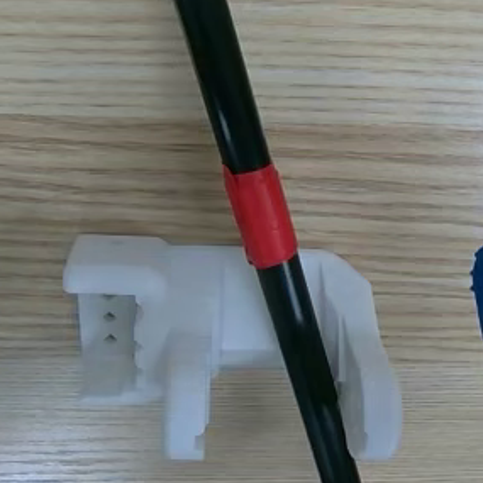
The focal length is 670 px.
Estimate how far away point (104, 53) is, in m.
0.17
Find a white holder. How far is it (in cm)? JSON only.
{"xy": [217, 349], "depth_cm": 18.2}
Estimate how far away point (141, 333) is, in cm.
17.9
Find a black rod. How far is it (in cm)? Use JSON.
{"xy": [217, 80], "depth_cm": 15.1}
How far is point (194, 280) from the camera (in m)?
0.19
